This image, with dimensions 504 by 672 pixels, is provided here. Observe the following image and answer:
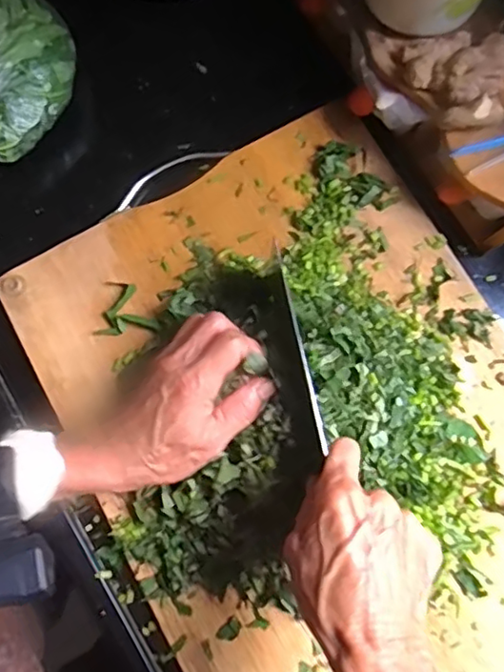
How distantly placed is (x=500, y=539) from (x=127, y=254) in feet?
1.139

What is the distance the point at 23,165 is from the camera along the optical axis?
51.7 cm

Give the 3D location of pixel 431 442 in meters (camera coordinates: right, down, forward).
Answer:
(0.128, 0.076, 0.443)

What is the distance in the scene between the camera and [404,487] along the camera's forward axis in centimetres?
42.6

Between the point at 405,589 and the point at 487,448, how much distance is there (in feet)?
0.602

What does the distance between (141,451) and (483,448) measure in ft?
0.817

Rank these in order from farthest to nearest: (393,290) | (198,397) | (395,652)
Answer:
(393,290) > (198,397) > (395,652)

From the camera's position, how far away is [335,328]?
0.410 meters

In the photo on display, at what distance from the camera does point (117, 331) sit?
45.0 centimetres

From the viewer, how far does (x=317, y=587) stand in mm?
306

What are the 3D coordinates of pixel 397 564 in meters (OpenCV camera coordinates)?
(0.072, 0.112, 0.308)

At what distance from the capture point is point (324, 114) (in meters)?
0.497

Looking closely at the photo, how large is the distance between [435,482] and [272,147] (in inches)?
11.33

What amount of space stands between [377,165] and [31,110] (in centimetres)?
28.1

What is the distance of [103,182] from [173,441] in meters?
0.252

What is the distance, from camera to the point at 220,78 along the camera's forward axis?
506 mm

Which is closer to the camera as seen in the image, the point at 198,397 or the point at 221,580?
the point at 198,397

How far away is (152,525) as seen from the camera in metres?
0.433

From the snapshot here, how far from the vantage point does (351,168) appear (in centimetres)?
48.0

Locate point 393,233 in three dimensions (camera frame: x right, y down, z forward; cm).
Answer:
(11.3, -8.3, 47.9)

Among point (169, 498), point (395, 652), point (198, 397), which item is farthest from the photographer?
point (169, 498)

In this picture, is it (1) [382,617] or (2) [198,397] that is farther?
(2) [198,397]

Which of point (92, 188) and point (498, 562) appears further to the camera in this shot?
point (92, 188)
